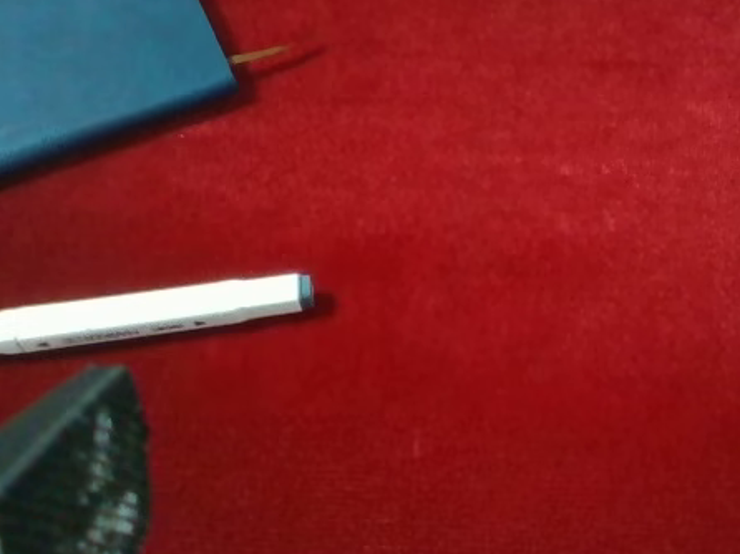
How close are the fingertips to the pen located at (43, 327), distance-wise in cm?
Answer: 33.5
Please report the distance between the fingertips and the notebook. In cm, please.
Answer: 44.9
